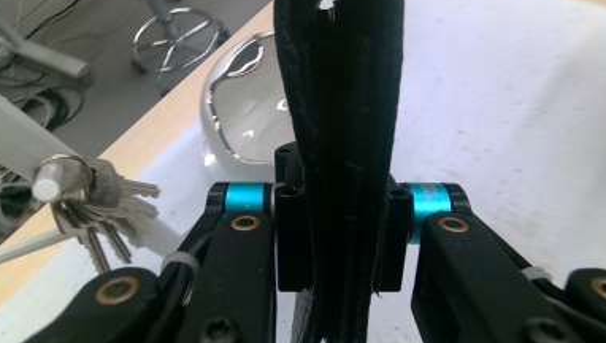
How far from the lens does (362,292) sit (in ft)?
0.28

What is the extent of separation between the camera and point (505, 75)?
14.90 inches

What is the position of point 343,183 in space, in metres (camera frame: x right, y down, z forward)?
(0.009, 0.003, 0.074)

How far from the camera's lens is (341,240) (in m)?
0.08

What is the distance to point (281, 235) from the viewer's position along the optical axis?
8.8cm

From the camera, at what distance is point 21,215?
1.08m

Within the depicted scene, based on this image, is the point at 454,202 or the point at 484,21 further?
the point at 484,21

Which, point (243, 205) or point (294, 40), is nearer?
point (294, 40)

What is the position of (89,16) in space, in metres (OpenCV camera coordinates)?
(-0.968, -0.702, 1.532)

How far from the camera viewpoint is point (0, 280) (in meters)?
0.33

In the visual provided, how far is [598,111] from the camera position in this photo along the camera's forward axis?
34.6 cm

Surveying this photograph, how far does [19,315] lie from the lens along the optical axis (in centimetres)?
30.3

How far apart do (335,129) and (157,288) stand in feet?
0.15

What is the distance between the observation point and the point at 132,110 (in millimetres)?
1241

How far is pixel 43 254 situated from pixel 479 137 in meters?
0.45

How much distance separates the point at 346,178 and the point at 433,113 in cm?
32.3

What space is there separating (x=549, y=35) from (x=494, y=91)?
0.373ft

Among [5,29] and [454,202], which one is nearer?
[454,202]

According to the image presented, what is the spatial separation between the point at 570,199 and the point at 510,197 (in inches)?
2.00

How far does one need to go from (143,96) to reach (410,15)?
3.626 feet

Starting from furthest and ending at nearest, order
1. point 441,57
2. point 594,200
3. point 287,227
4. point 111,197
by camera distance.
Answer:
point 441,57 → point 594,200 → point 111,197 → point 287,227

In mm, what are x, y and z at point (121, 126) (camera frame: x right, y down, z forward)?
(-645, -161, 1210)

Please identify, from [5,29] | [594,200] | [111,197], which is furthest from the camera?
[5,29]
